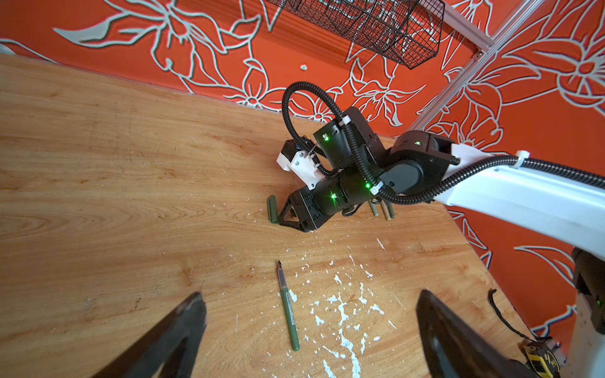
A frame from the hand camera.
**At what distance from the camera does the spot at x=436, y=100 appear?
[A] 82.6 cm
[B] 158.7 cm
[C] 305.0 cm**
A

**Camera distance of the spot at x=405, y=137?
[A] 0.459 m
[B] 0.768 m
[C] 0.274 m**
C

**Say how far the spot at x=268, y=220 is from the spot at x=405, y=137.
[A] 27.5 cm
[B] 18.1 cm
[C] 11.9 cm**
A

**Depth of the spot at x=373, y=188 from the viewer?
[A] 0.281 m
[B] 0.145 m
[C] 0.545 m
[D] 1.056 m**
A

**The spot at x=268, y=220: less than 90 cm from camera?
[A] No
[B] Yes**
B

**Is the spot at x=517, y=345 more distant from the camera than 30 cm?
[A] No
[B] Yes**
B

